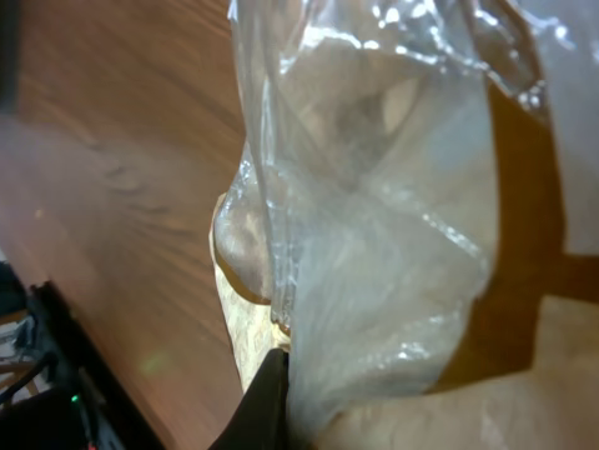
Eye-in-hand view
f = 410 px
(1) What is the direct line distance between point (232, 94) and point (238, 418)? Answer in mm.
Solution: About 207 millimeters.
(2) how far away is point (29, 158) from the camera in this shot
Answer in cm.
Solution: That's 44.1 centimeters.
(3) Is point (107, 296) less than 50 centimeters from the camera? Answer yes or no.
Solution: Yes
